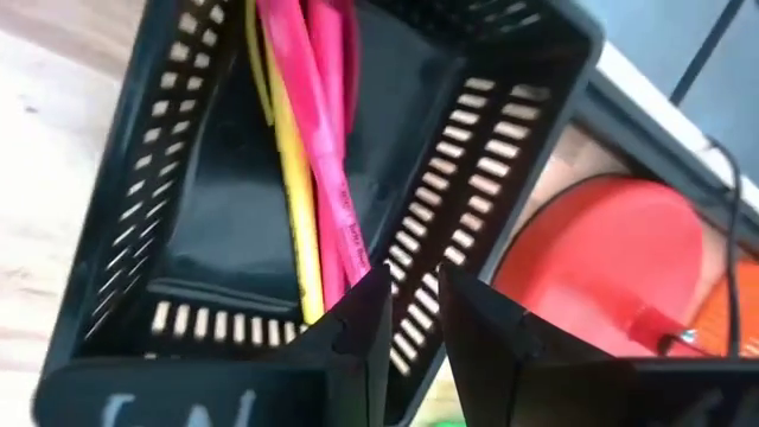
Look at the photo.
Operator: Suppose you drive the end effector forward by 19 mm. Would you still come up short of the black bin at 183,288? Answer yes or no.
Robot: yes
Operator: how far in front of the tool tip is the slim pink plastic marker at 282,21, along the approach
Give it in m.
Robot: 0.029
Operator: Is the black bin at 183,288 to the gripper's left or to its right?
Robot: left
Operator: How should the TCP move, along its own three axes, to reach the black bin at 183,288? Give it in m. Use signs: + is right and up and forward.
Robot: [-0.086, -0.020, 0.031]
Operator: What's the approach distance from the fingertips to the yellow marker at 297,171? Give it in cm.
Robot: 3.8
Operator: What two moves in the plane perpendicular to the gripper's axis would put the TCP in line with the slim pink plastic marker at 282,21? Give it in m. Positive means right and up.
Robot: [-0.040, 0.071]
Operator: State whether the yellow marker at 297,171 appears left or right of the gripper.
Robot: left
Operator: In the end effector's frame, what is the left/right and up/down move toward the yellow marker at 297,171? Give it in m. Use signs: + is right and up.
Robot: [-0.041, 0.024]
